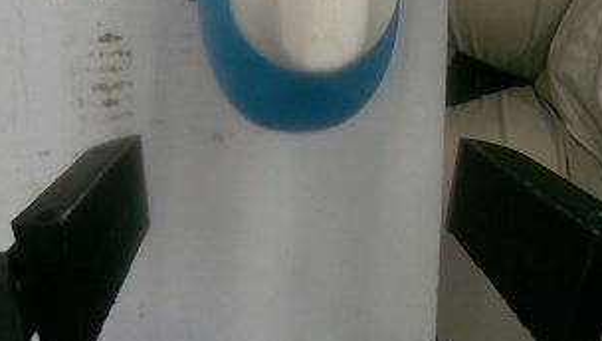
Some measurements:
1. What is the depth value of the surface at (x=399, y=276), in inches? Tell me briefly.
Close to 13.0 inches.
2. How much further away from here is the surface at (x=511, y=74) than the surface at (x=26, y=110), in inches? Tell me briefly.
Just about 9.4 inches.
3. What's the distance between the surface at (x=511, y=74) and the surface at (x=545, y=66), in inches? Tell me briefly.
About 1.8 inches apart.
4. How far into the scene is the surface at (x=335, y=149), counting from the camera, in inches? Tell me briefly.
Approximately 12.3 inches.
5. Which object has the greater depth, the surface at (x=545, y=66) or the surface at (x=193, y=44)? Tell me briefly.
The surface at (x=545, y=66), I'd say.
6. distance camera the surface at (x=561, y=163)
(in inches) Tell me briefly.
About 17.4 inches from the camera.
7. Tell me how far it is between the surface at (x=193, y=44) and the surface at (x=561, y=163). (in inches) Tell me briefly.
Around 14.5 inches.
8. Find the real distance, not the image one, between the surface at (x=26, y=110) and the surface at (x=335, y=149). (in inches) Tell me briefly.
Roughly 8.8 inches in a straight line.
